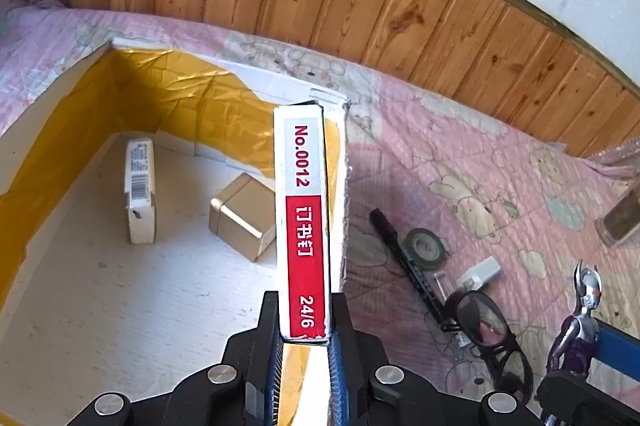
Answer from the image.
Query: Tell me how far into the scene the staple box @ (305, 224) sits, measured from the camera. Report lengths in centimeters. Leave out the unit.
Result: 10.0
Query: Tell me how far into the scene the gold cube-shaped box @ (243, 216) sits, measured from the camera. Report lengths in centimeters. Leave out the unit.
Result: 28.7
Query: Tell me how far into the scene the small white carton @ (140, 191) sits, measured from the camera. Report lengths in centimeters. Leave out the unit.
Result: 26.4
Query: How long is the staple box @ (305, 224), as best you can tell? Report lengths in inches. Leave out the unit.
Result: 2.7
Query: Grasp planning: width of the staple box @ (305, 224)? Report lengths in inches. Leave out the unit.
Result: 0.6
